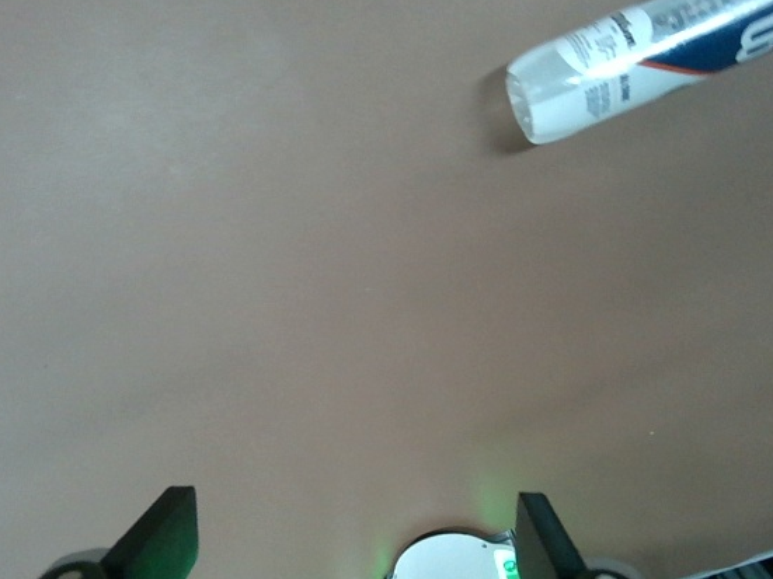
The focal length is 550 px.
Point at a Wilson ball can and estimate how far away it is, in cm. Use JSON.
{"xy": [654, 59], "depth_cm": 40.8}
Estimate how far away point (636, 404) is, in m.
0.630
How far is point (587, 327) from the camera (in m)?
0.586
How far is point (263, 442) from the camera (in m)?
0.633
